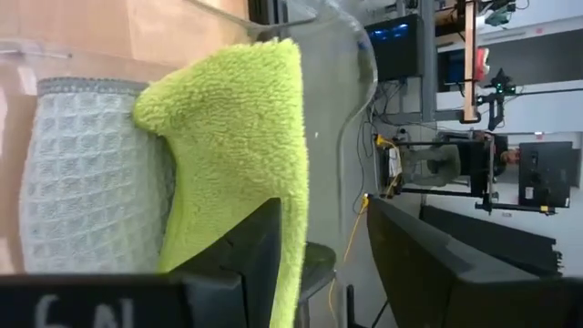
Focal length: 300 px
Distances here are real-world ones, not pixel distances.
Measured point to point, the spot at (552, 233) and the spot at (421, 144) are 202 cm apart.
The spot at (552, 233) is at a depth of 349 cm.
Taking depth into account, the spot at (496, 18) and the spot at (525, 129) are 181 cm apart.
The estimated distance from the spot at (474, 169) to the spot at (351, 298) is 163 cm.
From the look of it, the spot at (421, 144) is 319 cm from the camera.
From the lens, the spot at (496, 18) is about 243 cm away.
The spot at (351, 298) has a depth from the camera of 252 cm.
In camera coordinates, the spot at (525, 129) has a depth of 358 cm.
